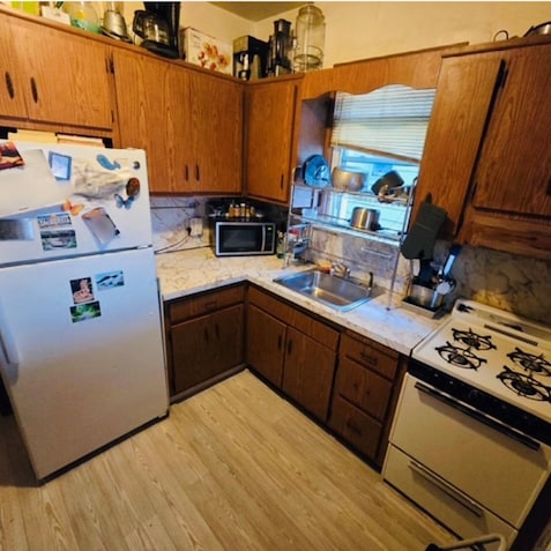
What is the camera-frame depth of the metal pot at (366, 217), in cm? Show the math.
Edges: (350, 219), (379, 219)
Physical size parallel to the image plane ≈ 18.1 cm
Size in the image = 379 − 350 = 29 px
Focal length ≈ 290 px
Depth = focal length × physical size / size in the image = 290 × 18.1 / 29 = 181.0 cm
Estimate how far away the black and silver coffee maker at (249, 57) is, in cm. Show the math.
Edges: (248, 35), (248, 80)
Physical size parallel to the image plane ≈ 32.9 cm
Size in the image = 80 − 35 = 45 px
Depth = focal length × physical size / size in the image = 290 × 32.9 / 45 = 212.0 cm
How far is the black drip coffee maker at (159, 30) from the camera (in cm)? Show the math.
Edges: (165, 1), (165, 57)
Physical size parallel to the image plane ≈ 31.4 cm
Size in the image = 57 − 1 = 56 px
Depth = focal length × physical size / size in the image = 290 × 31.4 / 56 = 162.6 cm
